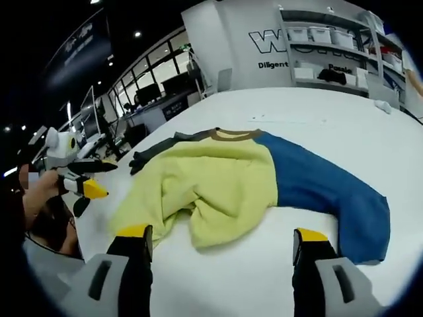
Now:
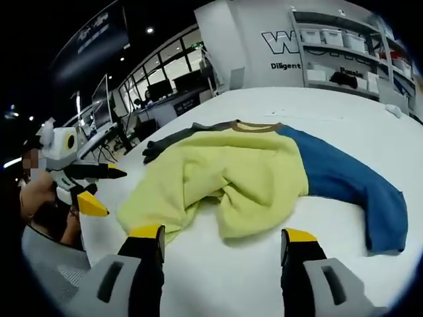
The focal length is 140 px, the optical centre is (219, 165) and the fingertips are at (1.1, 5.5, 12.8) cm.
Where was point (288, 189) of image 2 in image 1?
[257, 200]
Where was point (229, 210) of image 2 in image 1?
[199, 222]
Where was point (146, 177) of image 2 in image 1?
[132, 188]
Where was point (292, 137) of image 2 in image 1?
[267, 145]
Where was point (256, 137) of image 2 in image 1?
[232, 146]
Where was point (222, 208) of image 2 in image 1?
[193, 220]
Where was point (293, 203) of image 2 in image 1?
[262, 214]
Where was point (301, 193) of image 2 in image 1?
[271, 203]
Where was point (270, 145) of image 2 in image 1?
[245, 155]
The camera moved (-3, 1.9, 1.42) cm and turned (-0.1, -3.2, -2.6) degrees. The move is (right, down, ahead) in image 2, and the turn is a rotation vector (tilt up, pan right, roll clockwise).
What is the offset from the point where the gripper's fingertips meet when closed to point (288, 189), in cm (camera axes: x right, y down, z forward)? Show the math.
Match in image 1: (257, 200)
Lens distortion: too large to triangulate
Estimated depth ≈ 16.1 cm
Right of the camera ≈ 8.8 cm
Down from the camera ≈ 3.0 cm
From the fingertips = (right, down, depth) - fingertips = (8.8, 3.0, 16.1) - (1.1, 5.5, 12.8) = (7.7, -2.5, 3.3) cm
Is that point where the fingertips would close? no
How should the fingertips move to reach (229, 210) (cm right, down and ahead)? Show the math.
Match in image 1: (199, 222)
Lens distortion: too large to triangulate
Estimated depth ≈ 14.8 cm
Right of the camera ≈ 1.1 cm
Down from the camera ≈ 5.0 cm
From the fingertips = (right, down, depth) - fingertips = (1.1, 5.0, 14.8) - (1.1, 5.5, 12.8) = (0.0, -0.5, 2.0) cm
Is that point where the fingertips would close? no
